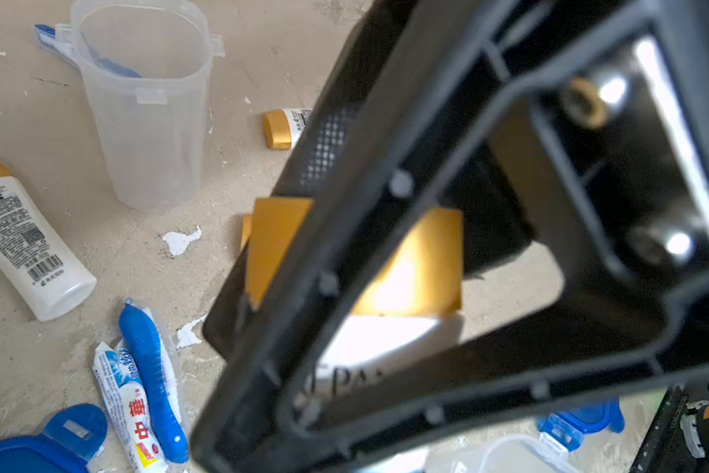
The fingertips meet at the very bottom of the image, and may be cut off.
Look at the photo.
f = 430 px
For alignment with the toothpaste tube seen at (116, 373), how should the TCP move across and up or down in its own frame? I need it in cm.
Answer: 15 left, then 12 down
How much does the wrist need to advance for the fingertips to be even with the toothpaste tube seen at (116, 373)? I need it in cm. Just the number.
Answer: 15
